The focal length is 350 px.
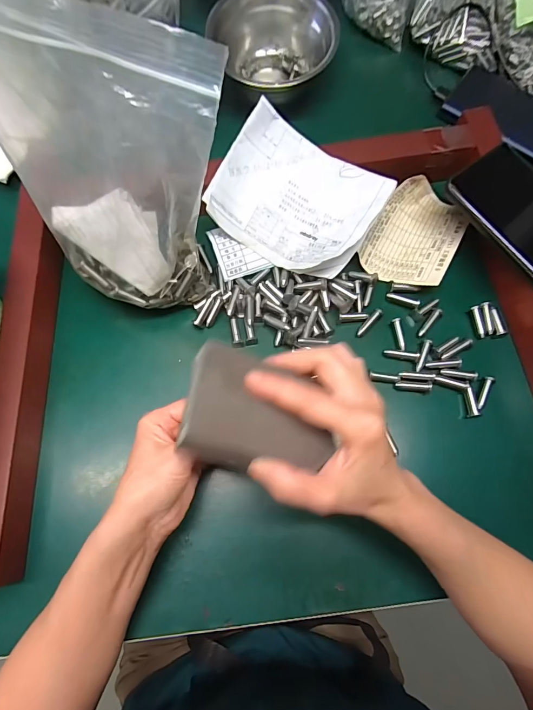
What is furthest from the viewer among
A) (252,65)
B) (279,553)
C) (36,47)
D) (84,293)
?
(252,65)

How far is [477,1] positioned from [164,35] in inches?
17.32

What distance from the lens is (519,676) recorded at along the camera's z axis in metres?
0.24

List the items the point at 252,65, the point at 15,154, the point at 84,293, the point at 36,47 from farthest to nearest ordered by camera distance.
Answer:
the point at 252,65
the point at 84,293
the point at 15,154
the point at 36,47

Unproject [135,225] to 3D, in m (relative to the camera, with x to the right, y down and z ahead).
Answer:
(-0.101, -0.092, 0.284)

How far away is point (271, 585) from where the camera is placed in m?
0.27

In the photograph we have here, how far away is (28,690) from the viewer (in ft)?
0.61

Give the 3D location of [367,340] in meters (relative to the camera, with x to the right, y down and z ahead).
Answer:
(0.095, -0.007, 0.350)

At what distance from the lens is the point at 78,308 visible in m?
0.35

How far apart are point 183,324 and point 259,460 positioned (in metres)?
0.20

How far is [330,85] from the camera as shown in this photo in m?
0.52

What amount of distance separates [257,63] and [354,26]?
0.399ft

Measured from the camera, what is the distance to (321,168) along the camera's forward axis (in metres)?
0.37

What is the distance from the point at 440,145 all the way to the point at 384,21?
0.18 m

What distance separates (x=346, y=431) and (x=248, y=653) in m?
0.30

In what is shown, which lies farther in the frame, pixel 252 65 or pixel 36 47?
pixel 252 65

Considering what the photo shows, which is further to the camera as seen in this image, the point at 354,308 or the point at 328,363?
the point at 354,308

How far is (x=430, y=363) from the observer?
34.3 cm

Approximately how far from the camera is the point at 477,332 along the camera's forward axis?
1.169 ft

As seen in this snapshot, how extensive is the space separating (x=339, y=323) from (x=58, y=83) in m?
0.26

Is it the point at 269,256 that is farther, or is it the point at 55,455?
the point at 269,256

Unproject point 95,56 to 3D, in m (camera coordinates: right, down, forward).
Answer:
(-0.081, -0.135, 0.190)

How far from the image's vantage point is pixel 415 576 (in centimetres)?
26.1
